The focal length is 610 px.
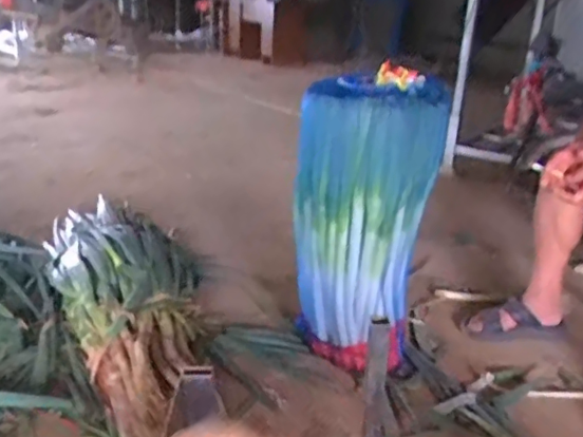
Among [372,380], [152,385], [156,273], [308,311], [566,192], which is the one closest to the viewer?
[372,380]

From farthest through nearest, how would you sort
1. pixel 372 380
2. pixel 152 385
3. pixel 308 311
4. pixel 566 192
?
pixel 308 311, pixel 566 192, pixel 152 385, pixel 372 380

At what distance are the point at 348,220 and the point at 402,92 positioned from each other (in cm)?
29.8

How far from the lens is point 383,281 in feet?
4.525

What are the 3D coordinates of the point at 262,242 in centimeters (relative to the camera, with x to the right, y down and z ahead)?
(-11.1, 9.1, 232.9)

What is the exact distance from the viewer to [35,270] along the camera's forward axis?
6.012ft

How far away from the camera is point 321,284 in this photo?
4.664ft

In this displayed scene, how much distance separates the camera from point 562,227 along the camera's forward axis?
1.563 meters

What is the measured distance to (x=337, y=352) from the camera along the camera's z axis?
4.917ft

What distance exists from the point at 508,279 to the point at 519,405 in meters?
0.944

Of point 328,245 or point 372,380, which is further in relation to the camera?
point 328,245

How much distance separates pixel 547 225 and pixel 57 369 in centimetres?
124.9

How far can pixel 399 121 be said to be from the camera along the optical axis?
128.6cm

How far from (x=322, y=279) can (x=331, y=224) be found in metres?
0.145

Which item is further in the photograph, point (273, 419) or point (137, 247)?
point (137, 247)

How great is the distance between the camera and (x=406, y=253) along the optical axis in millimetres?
1362

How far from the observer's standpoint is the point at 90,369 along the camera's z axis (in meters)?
1.314

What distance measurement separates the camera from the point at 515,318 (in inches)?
67.09

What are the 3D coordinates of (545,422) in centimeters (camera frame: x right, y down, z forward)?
(59.0, 47.5, 141.4)

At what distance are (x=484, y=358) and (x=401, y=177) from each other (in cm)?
71.5

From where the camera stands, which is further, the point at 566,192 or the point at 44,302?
the point at 44,302

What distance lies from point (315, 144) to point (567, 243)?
31.09 inches

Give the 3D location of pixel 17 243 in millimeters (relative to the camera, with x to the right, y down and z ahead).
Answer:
(-835, 76, 1854)
